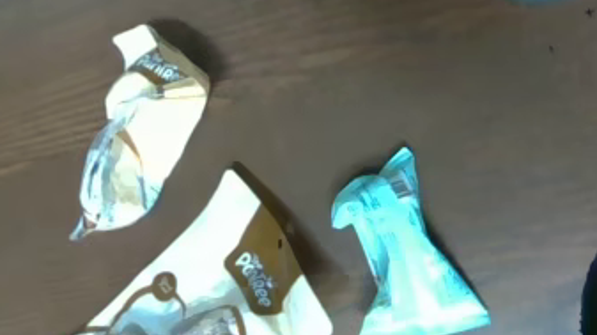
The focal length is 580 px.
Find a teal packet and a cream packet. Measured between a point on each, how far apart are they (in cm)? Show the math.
Teal packet: pixel (426, 305), depth ≈ 37.4 cm
Cream packet: pixel (158, 93), depth ≈ 48.1 cm
Difference in the image plane ≈ 23.4 cm
Depth difference = 48.1 - 37.4 = 10.7 cm
Straight-line distance = √(difference in the image plane² + depth difference²) = √(23.4² + 10.7²) = 25.7 cm
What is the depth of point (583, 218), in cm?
38.6
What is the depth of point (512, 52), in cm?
43.4
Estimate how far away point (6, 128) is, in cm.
59.6
